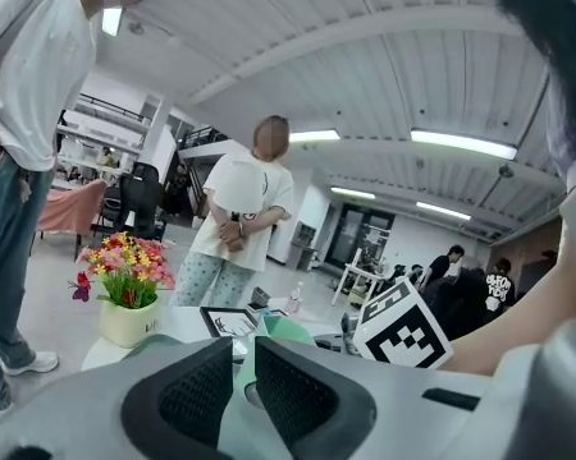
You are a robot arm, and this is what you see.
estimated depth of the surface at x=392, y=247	5553 mm
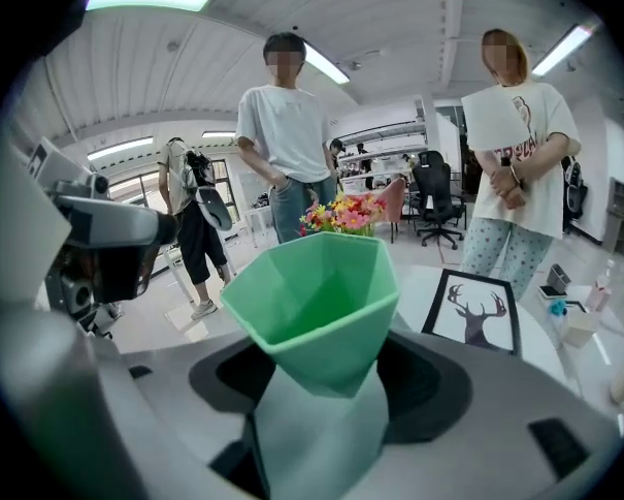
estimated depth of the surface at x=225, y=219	1171 mm
